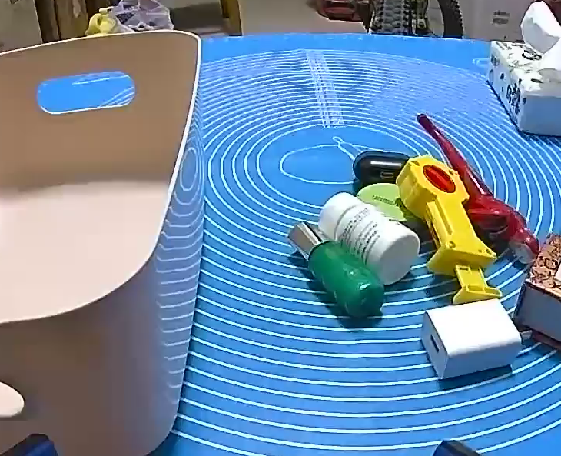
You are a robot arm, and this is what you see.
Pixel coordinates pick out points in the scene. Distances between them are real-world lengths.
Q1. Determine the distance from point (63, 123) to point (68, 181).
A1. 48 millimeters.

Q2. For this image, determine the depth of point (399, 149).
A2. 485 millimeters.

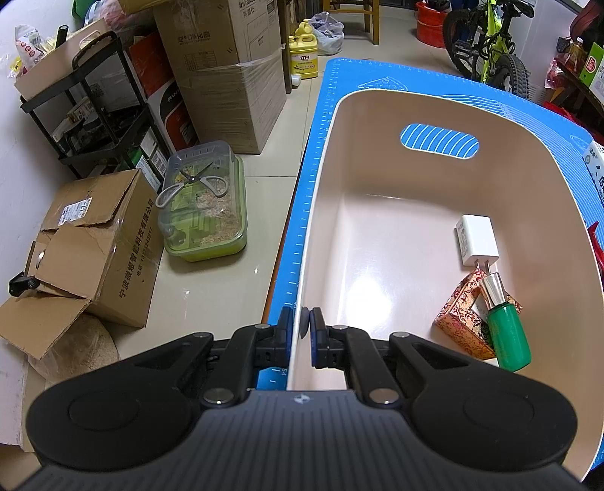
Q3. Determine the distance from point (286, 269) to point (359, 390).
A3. 182 millimeters.

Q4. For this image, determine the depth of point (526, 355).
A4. 140 millimeters.

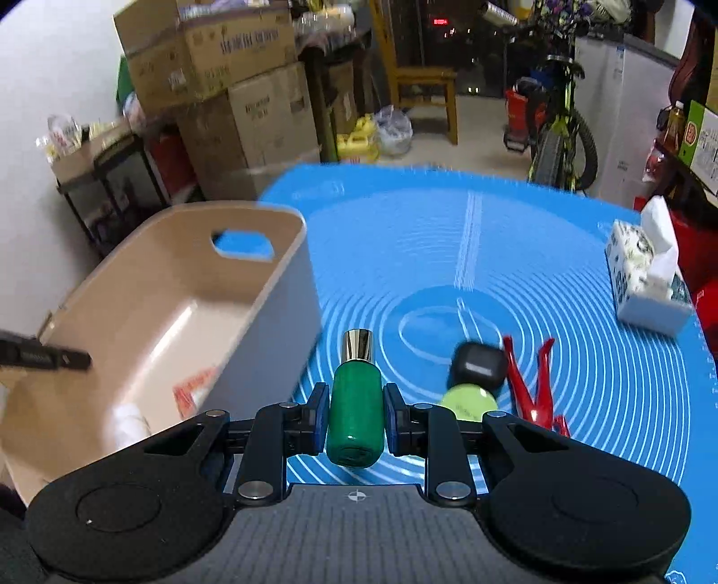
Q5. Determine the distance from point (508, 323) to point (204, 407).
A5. 269 millimeters.

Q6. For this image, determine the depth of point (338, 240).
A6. 415 millimeters.

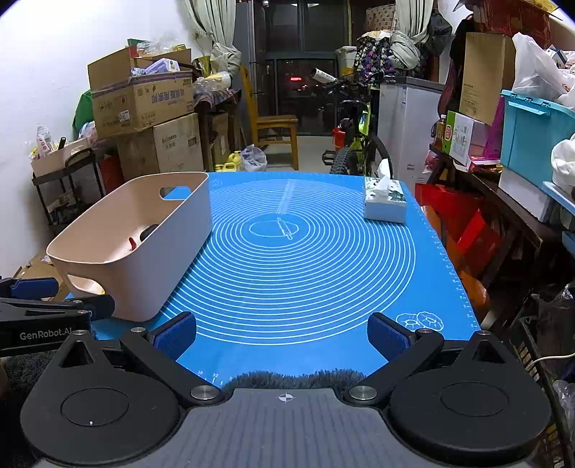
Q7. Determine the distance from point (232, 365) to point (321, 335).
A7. 113 millimeters.

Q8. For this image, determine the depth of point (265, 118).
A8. 2055 millimeters.

